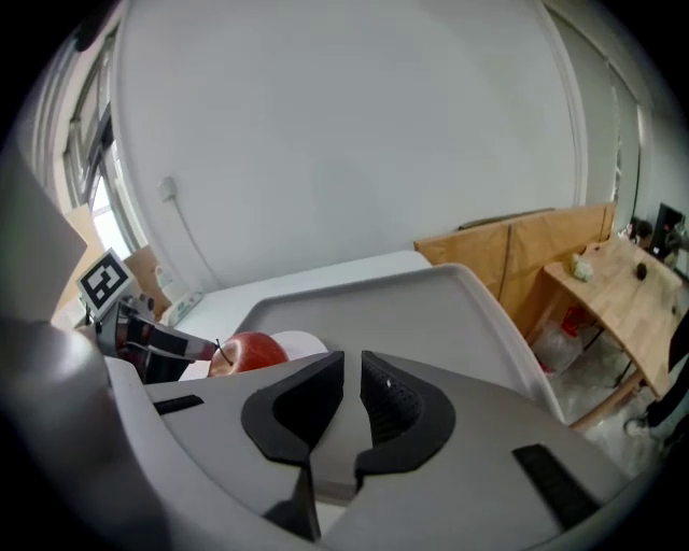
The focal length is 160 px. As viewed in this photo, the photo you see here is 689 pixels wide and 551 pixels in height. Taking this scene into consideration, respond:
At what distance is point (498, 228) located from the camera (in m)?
0.443

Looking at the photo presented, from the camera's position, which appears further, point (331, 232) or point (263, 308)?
point (331, 232)

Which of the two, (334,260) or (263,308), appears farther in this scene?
(334,260)

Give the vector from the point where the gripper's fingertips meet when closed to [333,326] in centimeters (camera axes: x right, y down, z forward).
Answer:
(-1.8, 2.1, 11.5)

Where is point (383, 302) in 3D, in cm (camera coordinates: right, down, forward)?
(4.9, 4.2, 23.3)

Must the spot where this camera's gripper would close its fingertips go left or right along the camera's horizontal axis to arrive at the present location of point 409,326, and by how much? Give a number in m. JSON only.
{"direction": "right", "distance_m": 0.078}

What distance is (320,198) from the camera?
48.2 centimetres

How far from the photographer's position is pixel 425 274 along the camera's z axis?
0.809 feet

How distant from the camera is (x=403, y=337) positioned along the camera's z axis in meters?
0.174

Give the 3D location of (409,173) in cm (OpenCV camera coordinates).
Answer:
(18.1, -31.0, 43.7)

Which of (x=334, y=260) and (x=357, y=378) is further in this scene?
(x=334, y=260)

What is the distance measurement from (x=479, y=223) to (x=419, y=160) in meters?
0.314

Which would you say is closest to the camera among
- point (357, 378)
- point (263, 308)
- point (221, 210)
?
point (357, 378)

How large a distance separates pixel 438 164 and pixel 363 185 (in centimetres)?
25.2

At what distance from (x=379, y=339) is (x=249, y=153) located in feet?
2.049

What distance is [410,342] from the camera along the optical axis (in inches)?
6.49

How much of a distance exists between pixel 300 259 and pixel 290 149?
37.6 centimetres

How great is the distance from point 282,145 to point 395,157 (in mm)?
342

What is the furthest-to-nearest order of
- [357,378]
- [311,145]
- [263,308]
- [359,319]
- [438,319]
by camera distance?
[311,145] → [263,308] → [359,319] → [438,319] → [357,378]

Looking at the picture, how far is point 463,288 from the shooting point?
0.203 metres

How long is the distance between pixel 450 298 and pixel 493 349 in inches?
3.49

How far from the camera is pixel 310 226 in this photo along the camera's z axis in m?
0.530

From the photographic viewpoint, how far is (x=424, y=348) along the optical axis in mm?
154

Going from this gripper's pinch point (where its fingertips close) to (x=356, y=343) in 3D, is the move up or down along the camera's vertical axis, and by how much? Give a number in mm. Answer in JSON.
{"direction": "down", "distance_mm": 30}

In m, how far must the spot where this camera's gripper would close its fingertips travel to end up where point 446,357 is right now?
0.109

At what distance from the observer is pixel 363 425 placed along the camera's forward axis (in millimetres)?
106

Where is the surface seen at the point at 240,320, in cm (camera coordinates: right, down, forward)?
(-26.2, 10.9, 33.7)
